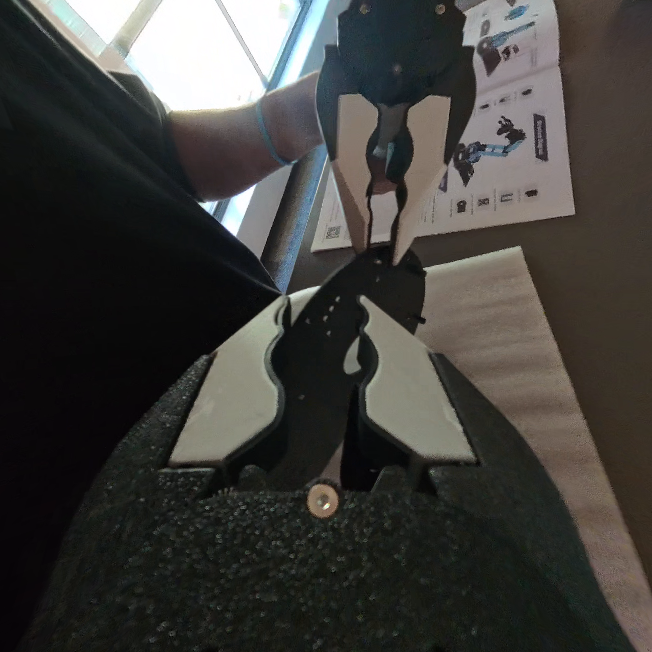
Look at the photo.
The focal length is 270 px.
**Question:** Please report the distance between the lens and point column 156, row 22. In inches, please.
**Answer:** It's about 66.5in away.

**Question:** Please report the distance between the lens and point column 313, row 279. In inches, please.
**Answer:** It's about 14.6in away.

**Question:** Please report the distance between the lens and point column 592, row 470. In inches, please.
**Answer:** It's about 7.3in away.

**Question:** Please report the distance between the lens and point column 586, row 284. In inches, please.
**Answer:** It's about 8.9in away.

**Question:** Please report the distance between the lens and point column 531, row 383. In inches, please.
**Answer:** It's about 8.5in away.

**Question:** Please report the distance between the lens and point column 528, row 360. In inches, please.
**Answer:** It's about 8.8in away.

